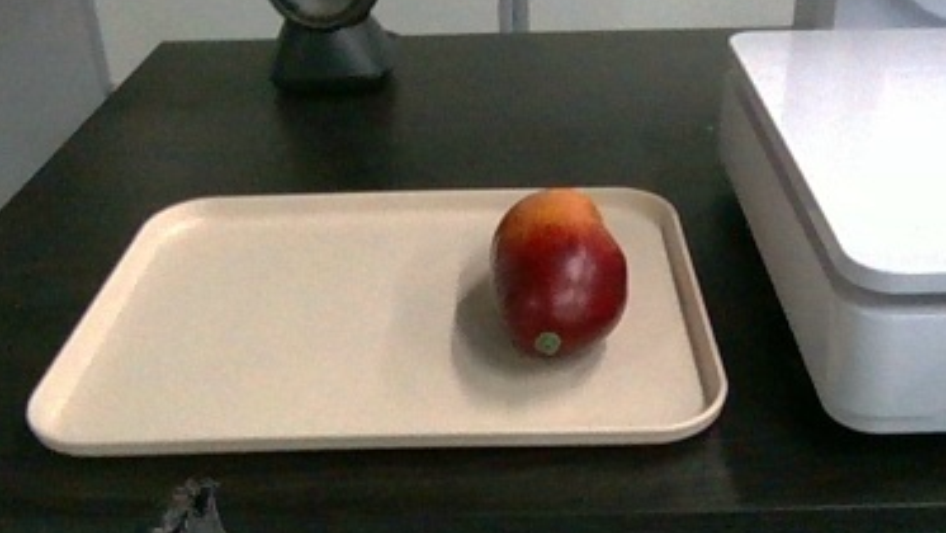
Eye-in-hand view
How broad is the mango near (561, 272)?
2.5 inches wide.
